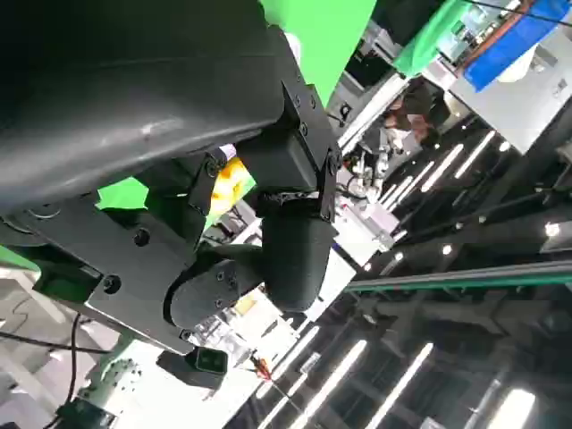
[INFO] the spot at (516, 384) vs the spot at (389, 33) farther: The spot at (516, 384)
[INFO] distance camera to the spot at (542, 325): 2.81 m
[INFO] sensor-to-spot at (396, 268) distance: 5.43 m
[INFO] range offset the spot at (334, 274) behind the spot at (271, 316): 1.58 m
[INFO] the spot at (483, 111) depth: 1.28 m
